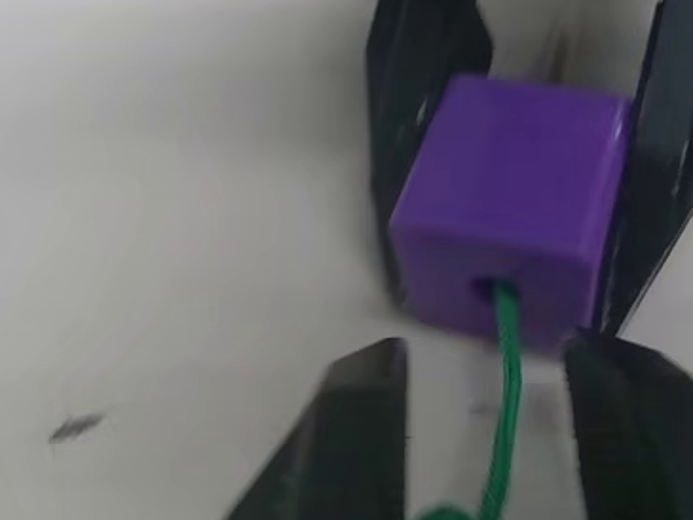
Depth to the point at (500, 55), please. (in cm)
16.0cm

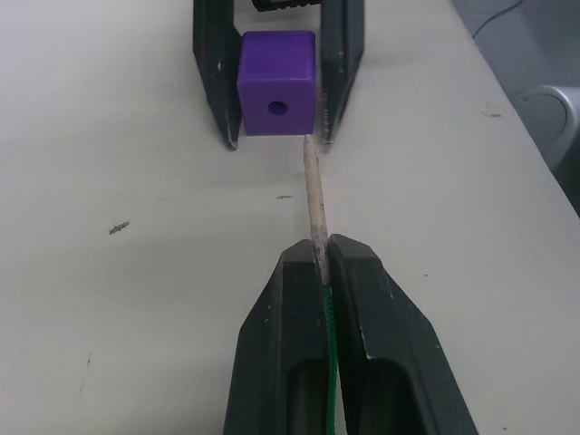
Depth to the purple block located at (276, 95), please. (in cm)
12.8cm

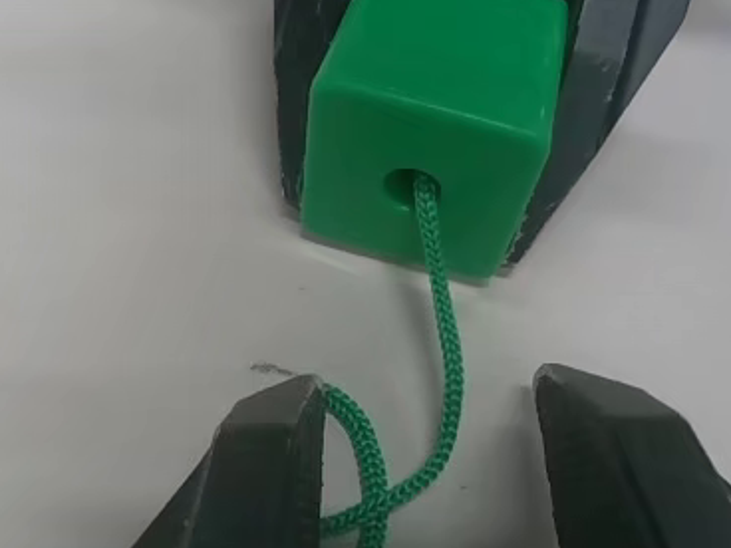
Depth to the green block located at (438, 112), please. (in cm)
9.4cm

